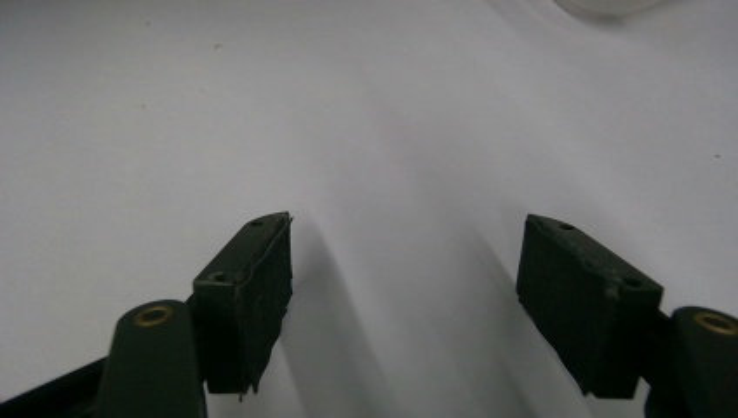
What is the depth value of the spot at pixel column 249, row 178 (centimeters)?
12.5
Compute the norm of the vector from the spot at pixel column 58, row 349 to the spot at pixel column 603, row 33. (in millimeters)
223
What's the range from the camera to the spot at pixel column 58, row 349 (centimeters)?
10.1
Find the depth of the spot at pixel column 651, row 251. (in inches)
4.5
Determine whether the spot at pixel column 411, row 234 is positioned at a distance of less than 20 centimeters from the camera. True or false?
True
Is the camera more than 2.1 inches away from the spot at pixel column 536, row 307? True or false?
True
